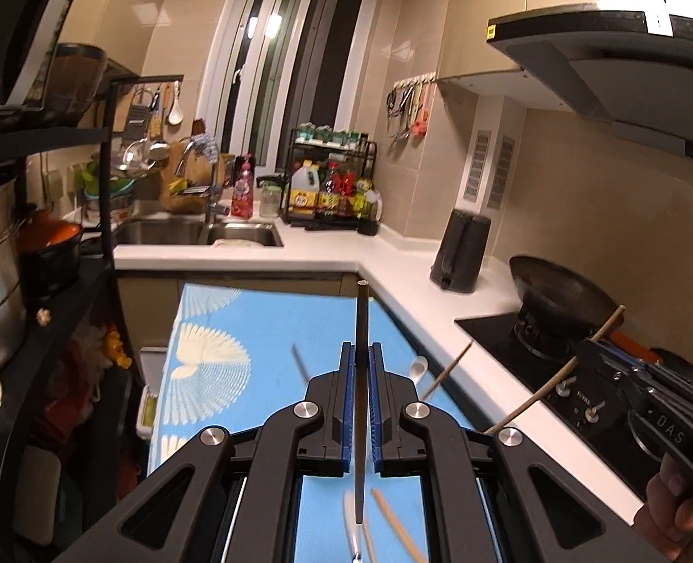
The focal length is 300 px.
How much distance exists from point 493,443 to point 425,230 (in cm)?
116.2

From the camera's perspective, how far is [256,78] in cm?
116.9

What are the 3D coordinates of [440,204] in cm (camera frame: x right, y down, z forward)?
(37.4, -30.8, 113.7)

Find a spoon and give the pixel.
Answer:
[418,366]

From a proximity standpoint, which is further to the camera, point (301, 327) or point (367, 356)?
point (301, 327)

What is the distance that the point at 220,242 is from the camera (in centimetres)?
110.6

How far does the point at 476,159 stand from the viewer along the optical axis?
103.5 centimetres

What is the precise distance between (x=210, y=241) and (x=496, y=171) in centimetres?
113.9

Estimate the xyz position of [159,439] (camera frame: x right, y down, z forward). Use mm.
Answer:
(-271, 226, 326)

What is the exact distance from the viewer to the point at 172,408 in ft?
1.257

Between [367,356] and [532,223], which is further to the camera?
[532,223]

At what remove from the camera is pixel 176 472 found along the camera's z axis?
0.167 feet

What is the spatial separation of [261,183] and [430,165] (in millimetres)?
778

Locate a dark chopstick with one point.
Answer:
(362, 314)

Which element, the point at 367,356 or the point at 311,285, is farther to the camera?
the point at 311,285

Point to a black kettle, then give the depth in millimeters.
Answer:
(459, 255), 829 millimeters

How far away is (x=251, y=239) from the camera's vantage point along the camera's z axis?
1.198 m

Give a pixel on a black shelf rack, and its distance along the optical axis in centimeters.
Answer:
(104, 271), 63.9 centimeters

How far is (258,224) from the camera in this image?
125.2 cm

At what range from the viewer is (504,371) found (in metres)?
0.539

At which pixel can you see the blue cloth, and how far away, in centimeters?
[243, 320], 63.7 centimeters

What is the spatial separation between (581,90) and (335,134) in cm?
100.1

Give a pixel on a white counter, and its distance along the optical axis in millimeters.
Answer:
(410, 271), 986 millimeters
